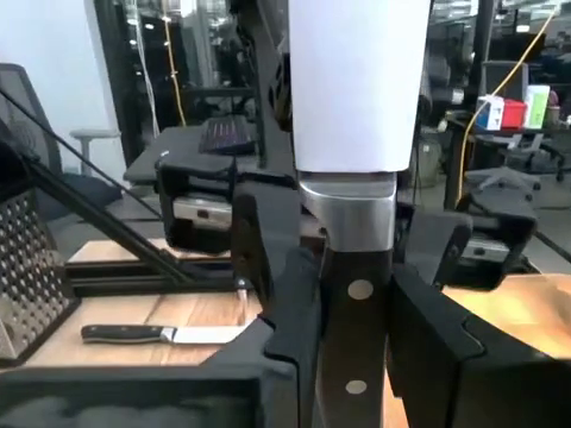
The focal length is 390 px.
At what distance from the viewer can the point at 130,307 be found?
55.0cm

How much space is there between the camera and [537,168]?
3.465 meters

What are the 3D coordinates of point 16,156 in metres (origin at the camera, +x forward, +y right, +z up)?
(0.467, -0.308, 0.066)

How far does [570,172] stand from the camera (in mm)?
3354

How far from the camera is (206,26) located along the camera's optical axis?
3.325 meters

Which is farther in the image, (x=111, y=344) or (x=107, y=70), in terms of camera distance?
(x=107, y=70)

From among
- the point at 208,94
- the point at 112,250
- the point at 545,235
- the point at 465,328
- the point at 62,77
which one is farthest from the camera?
the point at 208,94

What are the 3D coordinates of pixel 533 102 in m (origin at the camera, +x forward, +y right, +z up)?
(1.981, 1.355, 0.609)

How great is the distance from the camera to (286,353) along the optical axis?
61 mm

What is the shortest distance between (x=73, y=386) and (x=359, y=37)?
7.3 cm

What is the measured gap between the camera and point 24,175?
479 mm

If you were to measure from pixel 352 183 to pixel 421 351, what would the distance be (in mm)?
39

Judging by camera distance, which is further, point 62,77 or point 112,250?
point 62,77

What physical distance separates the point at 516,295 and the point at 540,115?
1.967 meters

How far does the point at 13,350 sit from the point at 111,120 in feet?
9.946

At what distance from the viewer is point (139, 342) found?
18.80 inches

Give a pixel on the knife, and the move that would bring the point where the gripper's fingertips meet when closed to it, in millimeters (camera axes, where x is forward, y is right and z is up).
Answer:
(353, 178), offset (-19, -4, 27)

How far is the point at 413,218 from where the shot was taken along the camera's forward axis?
0.548 feet
